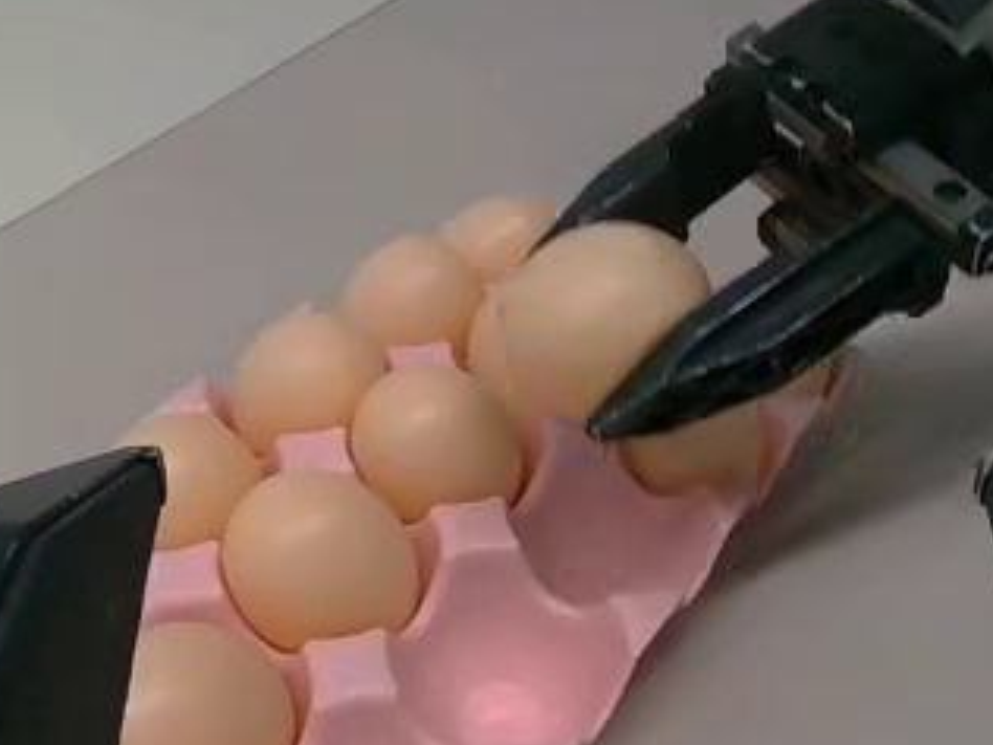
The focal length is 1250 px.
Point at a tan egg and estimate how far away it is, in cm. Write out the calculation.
Pixel: (432, 435)
Opposite edges: (352, 457), (512, 424)
Size in the image = √((512 − 352)² + (457 − 424)²) = 163 px
True size ≈ 3.8 cm
Depth = focal length × true size ÷ size in the image = 1250 × 3.8 ÷ 163 = 29.1 cm
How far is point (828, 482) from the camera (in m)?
0.333
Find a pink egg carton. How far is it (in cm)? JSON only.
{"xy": [444, 724], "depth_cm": 25.3}
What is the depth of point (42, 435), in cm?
34.3
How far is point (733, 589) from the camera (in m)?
0.304
